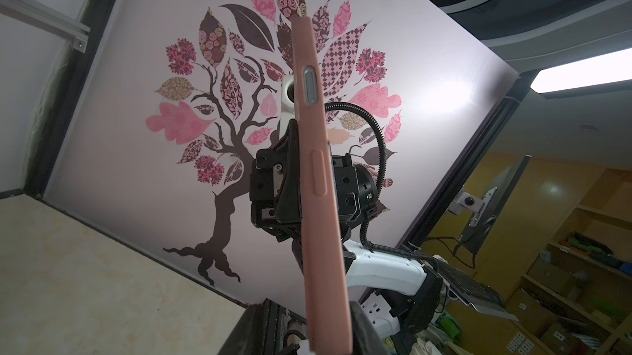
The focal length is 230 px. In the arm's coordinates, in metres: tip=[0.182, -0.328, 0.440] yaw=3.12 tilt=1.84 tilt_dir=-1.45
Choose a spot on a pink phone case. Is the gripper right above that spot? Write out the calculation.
Pink phone case: pixel (324, 246)
Going straight down, the gripper lands: below the picture
Offset right in the picture ≈ -0.010 m
Offset up in the picture ≈ -0.016 m (measured parallel to the ground, though from here the point appears above the landing spot)
Picture right, in the arm's axes = (cos(yaw), sin(yaw)) = (cos(3.12), sin(3.12)) = (-1.000, 0.022)
Picture up, in the arm's axes = (-sin(yaw), cos(yaw)) = (-0.022, -1.000)
Move = offset right * picture right + offset up * picture up = -0.010 * (-1.000, 0.022) + (-0.016) * (-0.022, -1.000) = (0.010, 0.016) m
New position = tip + move = (0.182, -0.328) + (0.010, 0.016) = (0.192, -0.312) m
Length of the move = sqrt(0.010^2 + 0.016^2) = 0.019 m
Lined up (within 0.02 m)? 0.019 < 0.02, so yes
